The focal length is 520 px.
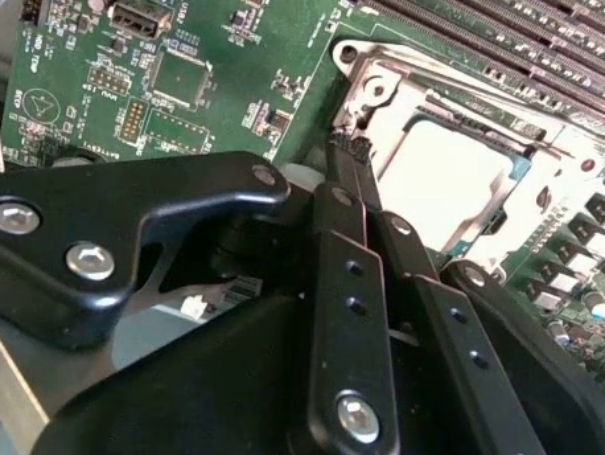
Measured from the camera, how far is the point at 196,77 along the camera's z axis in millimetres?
164

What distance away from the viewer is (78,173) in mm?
87

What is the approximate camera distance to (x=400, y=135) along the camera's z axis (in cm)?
16.7

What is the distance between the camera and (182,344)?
0.073 m

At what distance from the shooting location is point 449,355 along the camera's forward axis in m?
0.085

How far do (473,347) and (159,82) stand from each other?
0.126m

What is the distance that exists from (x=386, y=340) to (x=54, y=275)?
0.158ft

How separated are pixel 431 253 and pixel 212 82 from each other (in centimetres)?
9.9

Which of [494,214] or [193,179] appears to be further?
[494,214]

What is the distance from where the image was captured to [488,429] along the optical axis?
0.240ft

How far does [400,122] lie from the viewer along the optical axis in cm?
16.4

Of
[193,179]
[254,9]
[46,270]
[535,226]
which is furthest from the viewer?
[535,226]

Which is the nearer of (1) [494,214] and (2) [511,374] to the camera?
(2) [511,374]

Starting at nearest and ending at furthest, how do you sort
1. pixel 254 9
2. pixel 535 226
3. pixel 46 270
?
pixel 46 270 → pixel 254 9 → pixel 535 226

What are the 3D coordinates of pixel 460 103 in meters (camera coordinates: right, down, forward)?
(0.051, -0.040, 0.166)

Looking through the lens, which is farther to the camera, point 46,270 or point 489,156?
point 489,156

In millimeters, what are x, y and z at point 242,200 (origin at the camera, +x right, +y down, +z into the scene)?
(-12, -5, 104)

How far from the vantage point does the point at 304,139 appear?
17.7 centimetres

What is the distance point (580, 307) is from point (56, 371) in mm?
213

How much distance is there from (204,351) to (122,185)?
0.111 ft

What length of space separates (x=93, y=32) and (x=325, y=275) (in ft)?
0.387

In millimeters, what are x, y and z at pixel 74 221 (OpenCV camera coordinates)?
(-34, -1, 77)

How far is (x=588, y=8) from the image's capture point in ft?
0.484
